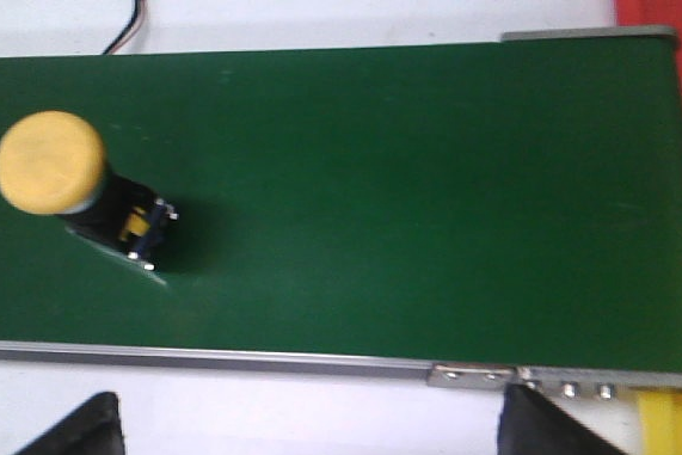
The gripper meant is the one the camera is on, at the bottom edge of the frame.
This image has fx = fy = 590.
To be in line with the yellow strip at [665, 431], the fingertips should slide 15 cm to the right.
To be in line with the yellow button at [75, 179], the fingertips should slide 8 cm to the left.
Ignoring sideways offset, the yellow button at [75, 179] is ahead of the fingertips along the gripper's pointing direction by 9 cm.
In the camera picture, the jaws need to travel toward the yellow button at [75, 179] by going up.
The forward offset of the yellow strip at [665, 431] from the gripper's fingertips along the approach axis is 12 cm.
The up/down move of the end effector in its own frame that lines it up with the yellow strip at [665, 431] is 9 cm down.
